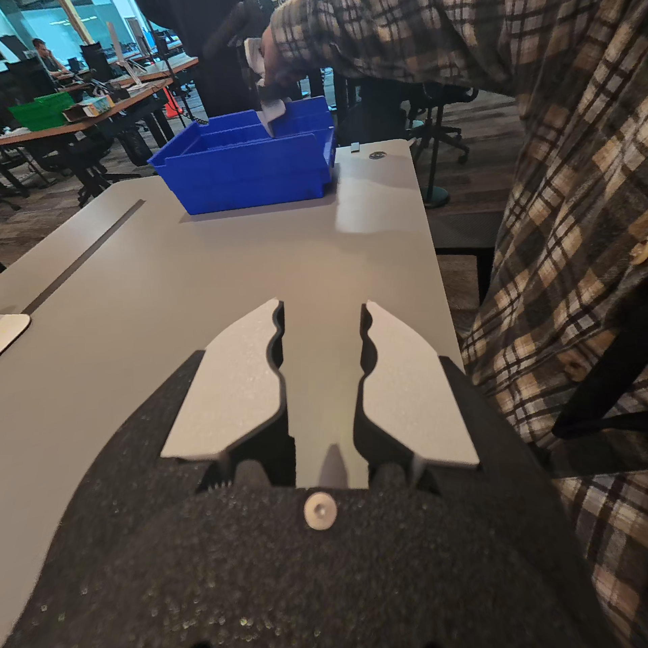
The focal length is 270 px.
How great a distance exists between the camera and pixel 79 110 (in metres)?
1.678

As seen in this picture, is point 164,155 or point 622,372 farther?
point 164,155

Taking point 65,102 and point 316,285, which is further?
point 65,102

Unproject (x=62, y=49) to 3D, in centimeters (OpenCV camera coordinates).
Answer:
(-464.4, -487.8, 482.4)

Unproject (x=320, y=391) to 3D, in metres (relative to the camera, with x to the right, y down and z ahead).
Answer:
(-0.004, 0.062, 0.247)

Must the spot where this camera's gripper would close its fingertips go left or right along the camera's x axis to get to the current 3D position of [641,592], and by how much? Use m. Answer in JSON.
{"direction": "right", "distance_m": 0.167}

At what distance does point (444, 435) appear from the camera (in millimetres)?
67

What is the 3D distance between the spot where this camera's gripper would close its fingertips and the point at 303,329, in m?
0.156

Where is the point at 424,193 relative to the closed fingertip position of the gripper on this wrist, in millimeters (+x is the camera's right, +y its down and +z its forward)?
(659, -851, 1646)

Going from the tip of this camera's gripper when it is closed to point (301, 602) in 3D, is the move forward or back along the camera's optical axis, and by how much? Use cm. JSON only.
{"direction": "back", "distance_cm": 10.4}

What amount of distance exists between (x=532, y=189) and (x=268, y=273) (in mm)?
304

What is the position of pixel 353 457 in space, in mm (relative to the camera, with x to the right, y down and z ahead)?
(23, 102, 208)

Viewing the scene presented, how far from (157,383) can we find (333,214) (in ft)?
1.123

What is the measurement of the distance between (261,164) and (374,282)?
0.281m

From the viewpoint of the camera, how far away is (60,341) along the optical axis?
0.353m

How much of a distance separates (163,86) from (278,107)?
8.638 ft

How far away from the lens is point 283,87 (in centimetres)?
50.3

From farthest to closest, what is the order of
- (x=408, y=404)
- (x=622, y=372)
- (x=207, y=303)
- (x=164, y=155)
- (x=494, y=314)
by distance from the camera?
(x=164, y=155)
(x=207, y=303)
(x=494, y=314)
(x=622, y=372)
(x=408, y=404)

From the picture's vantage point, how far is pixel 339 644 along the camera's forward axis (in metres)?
0.036

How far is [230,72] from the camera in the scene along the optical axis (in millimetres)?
1091

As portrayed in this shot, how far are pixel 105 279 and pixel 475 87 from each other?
0.588 meters

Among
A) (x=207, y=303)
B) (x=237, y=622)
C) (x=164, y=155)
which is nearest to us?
(x=237, y=622)

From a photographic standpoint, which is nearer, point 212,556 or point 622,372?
point 212,556

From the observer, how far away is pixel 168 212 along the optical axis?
553 millimetres

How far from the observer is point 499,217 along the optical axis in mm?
427

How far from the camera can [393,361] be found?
9.0cm

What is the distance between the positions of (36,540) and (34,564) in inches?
0.63
